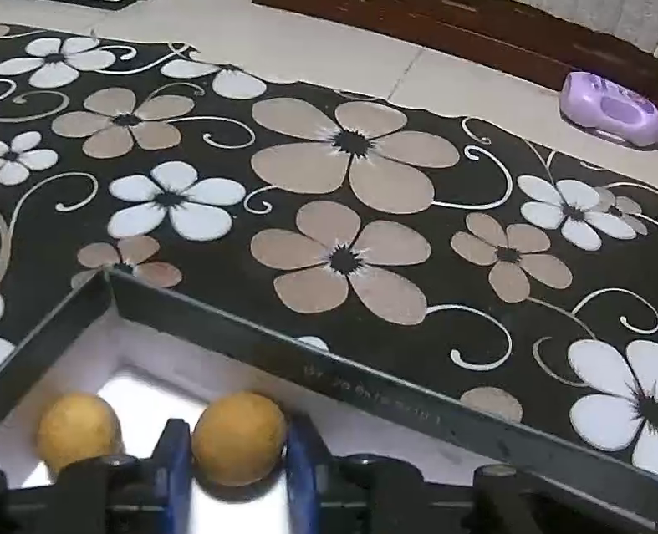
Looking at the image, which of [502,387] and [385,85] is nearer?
[502,387]

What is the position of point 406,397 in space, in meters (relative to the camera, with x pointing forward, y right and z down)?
(0.150, 0.020, 0.032)

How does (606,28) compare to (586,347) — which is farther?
(606,28)

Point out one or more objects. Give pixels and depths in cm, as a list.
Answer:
- purple bottle (614,111): 130.8 cm
- dark-rimmed tray (392,395): 15.1 cm
- small round brown fruit (239,433): 14.2 cm

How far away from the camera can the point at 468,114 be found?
1332 mm

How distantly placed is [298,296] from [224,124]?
0.122 metres

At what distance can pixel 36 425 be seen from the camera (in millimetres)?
150

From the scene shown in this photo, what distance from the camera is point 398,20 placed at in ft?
5.054

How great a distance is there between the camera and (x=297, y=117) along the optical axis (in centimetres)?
32.0

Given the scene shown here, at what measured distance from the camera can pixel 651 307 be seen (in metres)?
0.251

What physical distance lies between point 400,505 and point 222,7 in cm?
175.7

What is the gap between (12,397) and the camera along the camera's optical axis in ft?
0.459

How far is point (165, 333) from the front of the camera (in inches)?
6.65

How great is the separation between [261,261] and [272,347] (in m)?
0.086

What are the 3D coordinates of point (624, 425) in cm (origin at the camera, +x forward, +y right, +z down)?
(20.2, 10.9, 5.6)

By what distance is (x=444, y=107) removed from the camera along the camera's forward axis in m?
1.336

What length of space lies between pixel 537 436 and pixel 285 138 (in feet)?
0.675

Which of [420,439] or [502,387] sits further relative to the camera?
[502,387]
